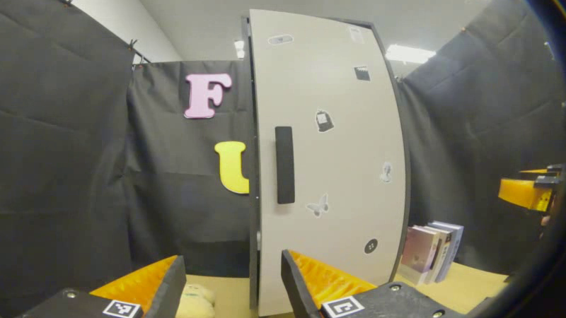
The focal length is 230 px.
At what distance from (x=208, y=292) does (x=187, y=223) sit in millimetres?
552

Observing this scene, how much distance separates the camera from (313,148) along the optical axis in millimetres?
550

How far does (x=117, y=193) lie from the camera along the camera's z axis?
96.5 centimetres

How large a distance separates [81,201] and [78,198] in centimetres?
2.2

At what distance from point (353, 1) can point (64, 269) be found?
353.6 centimetres

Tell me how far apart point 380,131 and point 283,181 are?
29.5 centimetres

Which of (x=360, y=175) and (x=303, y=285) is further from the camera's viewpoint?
(x=360, y=175)

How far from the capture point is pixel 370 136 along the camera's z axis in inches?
22.00

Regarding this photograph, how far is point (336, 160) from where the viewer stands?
0.551 m

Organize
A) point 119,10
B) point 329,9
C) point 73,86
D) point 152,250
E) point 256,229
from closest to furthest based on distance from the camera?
1. point 256,229
2. point 73,86
3. point 152,250
4. point 119,10
5. point 329,9

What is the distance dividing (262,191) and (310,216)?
138 mm

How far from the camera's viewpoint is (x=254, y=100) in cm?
56.6

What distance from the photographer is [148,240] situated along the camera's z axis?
1.017 meters

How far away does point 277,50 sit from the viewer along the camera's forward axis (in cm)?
57.7

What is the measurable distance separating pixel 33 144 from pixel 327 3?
3.084 m

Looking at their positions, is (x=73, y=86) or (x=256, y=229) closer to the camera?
(x=256, y=229)

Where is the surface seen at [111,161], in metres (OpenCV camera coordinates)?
(-0.896, 0.039, 0.950)

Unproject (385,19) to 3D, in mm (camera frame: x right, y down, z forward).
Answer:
(1496, -1909, 2183)

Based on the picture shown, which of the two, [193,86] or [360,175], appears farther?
[193,86]

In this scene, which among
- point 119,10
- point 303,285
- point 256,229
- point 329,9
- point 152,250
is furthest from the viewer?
point 329,9

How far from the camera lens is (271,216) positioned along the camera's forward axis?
0.524 metres

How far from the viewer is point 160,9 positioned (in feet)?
6.652

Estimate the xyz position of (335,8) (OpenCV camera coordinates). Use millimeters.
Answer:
(801, -2036, 2192)
